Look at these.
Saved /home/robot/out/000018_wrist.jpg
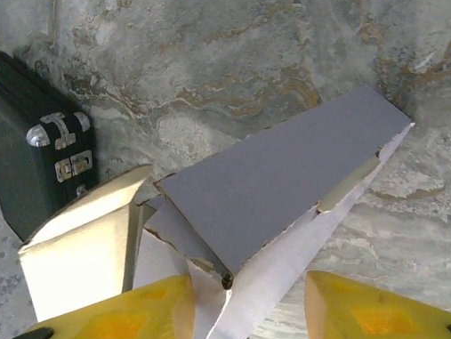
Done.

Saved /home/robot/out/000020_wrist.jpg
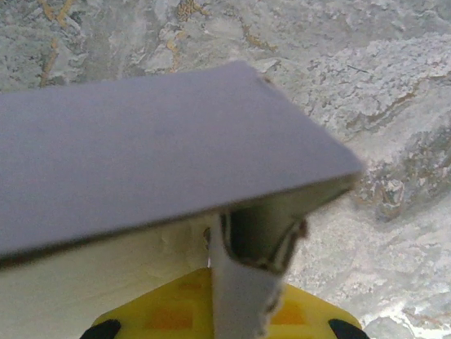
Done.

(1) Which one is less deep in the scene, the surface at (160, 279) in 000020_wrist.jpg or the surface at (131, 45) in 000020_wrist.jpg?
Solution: That's the surface at (131, 45) in 000020_wrist.jpg.
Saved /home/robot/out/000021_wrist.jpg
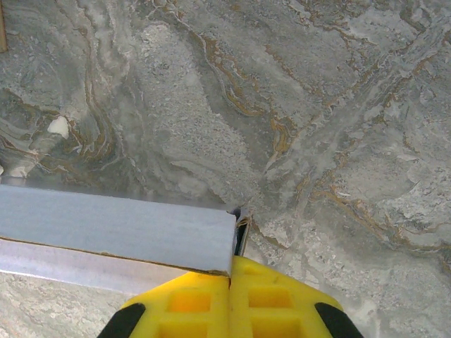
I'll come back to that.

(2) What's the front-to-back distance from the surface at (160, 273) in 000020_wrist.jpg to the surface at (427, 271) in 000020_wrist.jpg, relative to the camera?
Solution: It's 7.6 cm deeper.
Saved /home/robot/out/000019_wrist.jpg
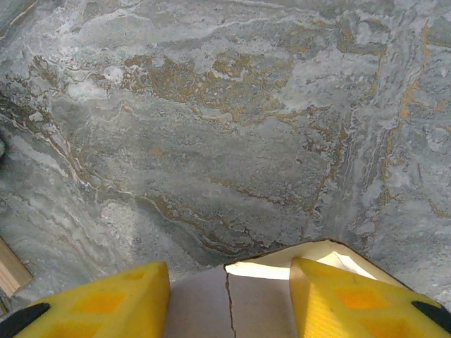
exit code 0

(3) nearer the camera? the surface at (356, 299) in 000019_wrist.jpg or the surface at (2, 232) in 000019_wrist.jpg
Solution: That would be the surface at (356, 299) in 000019_wrist.jpg.
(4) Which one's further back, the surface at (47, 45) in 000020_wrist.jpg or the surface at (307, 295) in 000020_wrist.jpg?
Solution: The surface at (47, 45) in 000020_wrist.jpg is the farther one.
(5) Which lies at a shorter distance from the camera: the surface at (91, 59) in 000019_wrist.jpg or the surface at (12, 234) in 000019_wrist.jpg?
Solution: Looks like the surface at (91, 59) in 000019_wrist.jpg.
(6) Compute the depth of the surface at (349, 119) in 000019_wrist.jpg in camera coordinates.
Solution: Close to 15.9 cm.
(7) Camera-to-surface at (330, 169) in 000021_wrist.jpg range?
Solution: Looks like 22.5 cm.
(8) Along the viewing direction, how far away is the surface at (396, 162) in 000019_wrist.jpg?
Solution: 15.6 cm or so.
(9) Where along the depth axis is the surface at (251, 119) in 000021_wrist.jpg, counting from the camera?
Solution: It's 23.3 cm away.
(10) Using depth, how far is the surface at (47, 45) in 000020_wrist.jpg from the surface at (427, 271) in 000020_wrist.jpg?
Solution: Roughly 24.3 cm.
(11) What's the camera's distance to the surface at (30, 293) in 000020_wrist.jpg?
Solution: Roughly 11.8 cm from the viewpoint.
